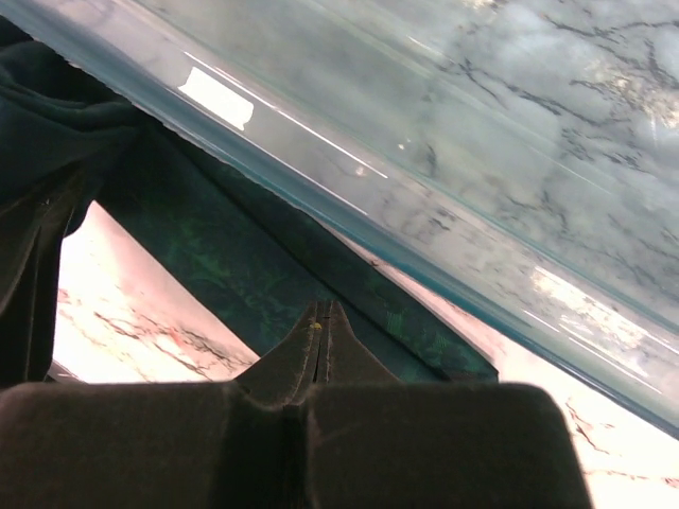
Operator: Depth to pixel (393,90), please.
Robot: 5.3 inches.
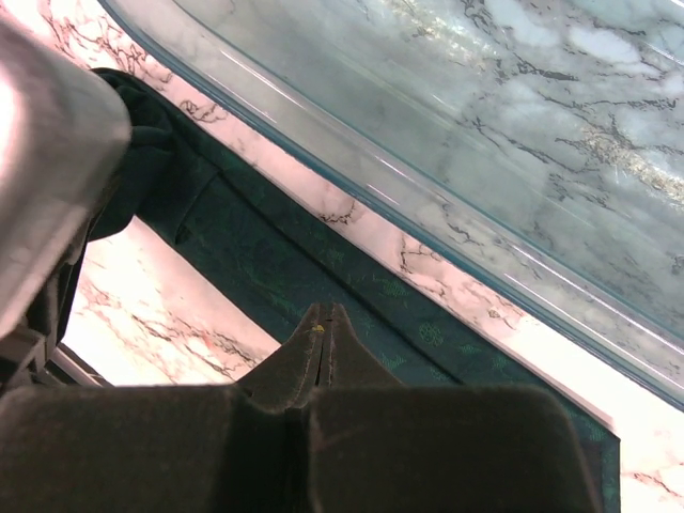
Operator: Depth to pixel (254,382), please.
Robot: 3.2 inches.
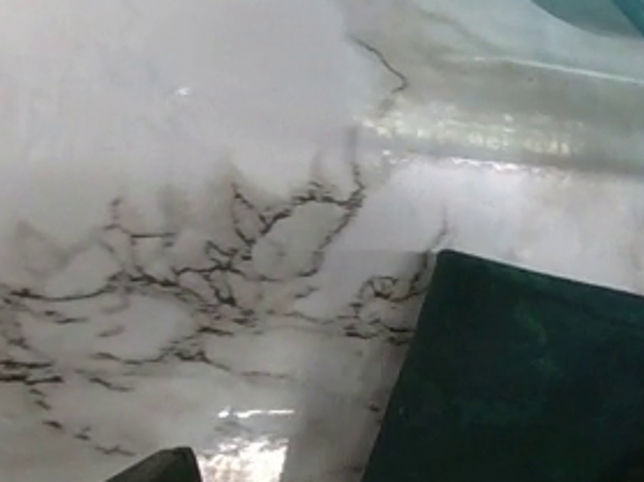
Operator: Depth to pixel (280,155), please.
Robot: 8.0 inches.
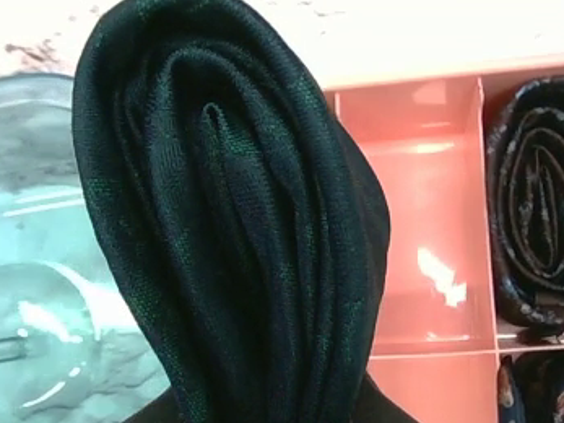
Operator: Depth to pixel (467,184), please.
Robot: 12.7 inches.
